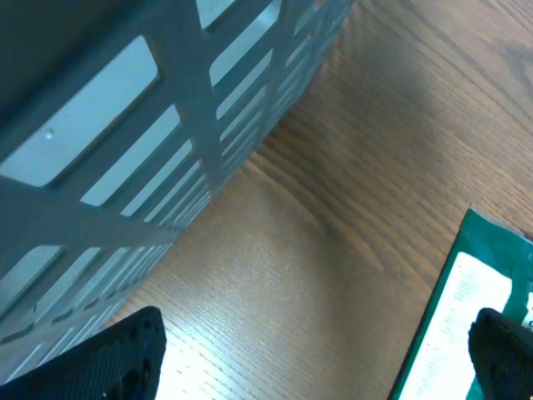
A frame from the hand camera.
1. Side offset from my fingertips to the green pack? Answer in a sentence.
Centering the tool tip on the green pack calls for a sideways translation of 16.1 cm to the right.
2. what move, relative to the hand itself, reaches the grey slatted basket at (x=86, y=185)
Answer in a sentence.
For the tool tip to get to the grey slatted basket, move it 3.9 cm to the left, 4.7 cm up and 1.3 cm back.
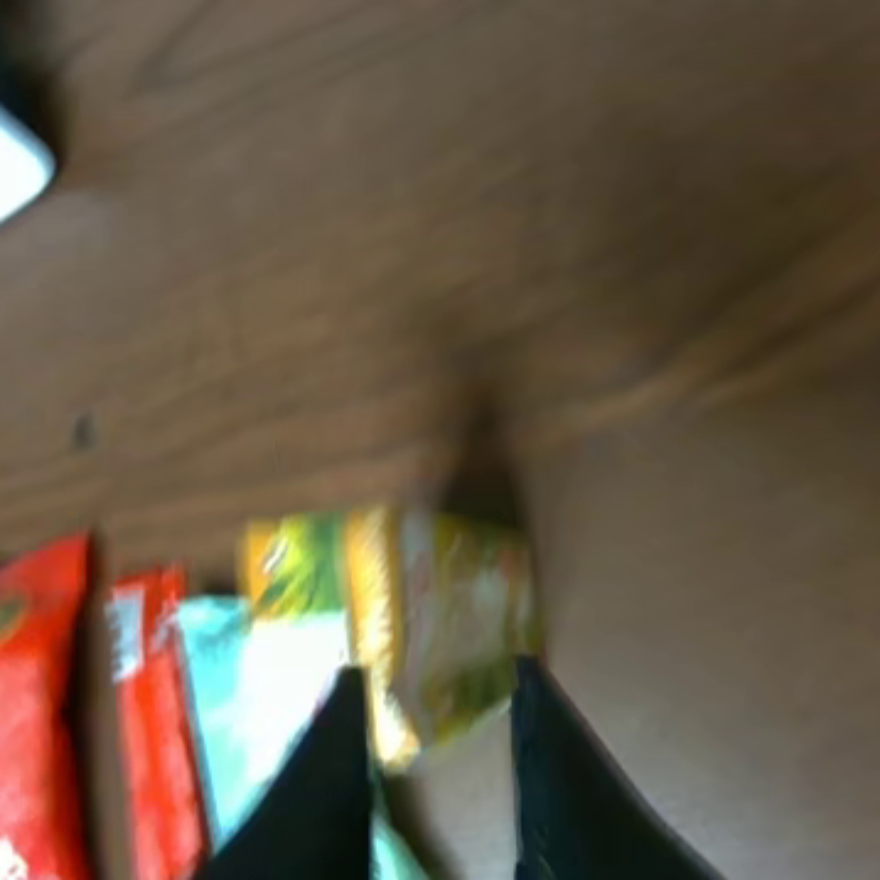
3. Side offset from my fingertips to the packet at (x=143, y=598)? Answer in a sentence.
Centering the tool tip on the packet at (x=143, y=598) calls for a sideways translation of 11.7 cm to the left.
